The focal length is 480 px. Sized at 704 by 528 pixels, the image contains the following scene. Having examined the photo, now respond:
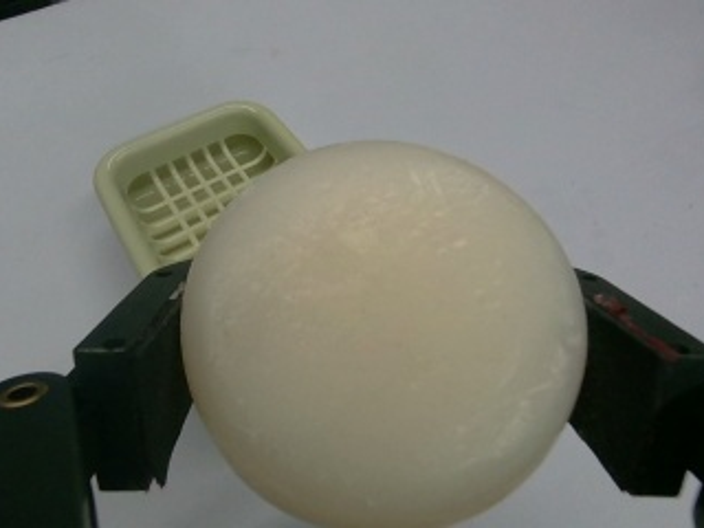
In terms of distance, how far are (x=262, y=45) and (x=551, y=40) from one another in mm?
187

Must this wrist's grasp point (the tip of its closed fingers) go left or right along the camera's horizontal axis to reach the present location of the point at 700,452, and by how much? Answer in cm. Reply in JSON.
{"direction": "right", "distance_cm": 4.7}

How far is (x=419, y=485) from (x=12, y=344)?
7.43 inches

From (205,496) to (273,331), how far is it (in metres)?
0.123

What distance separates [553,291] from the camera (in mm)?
74

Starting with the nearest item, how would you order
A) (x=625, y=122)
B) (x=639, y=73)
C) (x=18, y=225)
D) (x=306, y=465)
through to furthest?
(x=306, y=465), (x=18, y=225), (x=625, y=122), (x=639, y=73)

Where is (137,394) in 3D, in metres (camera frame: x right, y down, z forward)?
(-0.030, 0.018, 0.065)

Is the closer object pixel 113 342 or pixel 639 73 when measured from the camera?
pixel 113 342

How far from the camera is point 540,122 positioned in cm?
27.6

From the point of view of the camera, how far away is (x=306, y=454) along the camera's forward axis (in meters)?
0.065

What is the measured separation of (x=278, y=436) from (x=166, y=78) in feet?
0.863

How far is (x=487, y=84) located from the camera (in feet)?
0.950

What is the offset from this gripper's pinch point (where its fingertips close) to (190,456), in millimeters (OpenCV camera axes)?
(-61, 62, 54)

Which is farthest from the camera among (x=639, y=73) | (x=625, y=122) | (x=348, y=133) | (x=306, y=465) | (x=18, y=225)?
(x=639, y=73)

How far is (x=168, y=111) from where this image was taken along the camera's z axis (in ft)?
0.843

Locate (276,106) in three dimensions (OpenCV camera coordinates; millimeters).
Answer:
(-43, -88, 266)

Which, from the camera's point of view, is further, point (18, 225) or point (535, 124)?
point (535, 124)

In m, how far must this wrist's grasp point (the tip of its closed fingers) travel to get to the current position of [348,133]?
0.165

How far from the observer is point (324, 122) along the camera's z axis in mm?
263

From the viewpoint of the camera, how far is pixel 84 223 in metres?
0.215

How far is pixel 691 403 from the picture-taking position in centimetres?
7.0

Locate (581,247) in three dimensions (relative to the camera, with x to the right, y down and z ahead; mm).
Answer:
(108, -8, 232)

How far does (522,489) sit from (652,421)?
118 mm

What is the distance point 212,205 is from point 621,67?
27.1 centimetres

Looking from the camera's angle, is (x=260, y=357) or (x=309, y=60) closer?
(x=260, y=357)

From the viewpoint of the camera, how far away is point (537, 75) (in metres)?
0.298

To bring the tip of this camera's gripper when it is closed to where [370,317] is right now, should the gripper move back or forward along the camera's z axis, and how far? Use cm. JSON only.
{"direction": "back", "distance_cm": 4.5}
